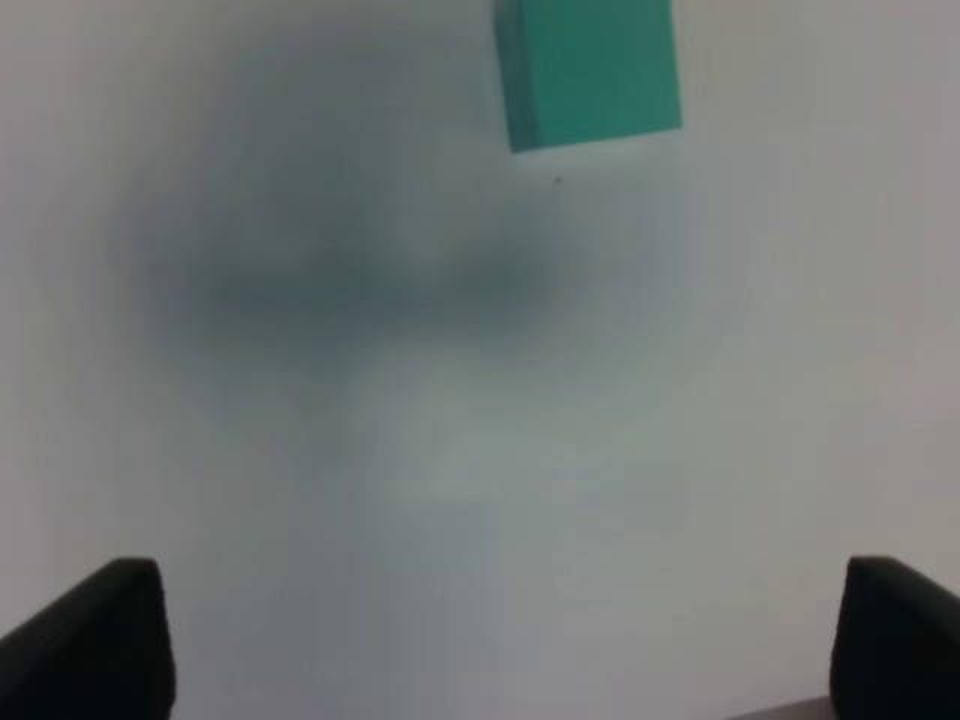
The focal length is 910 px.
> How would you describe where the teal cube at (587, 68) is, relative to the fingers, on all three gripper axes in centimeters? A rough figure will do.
The move is 2cm to the right, 5cm up and 16cm forward.
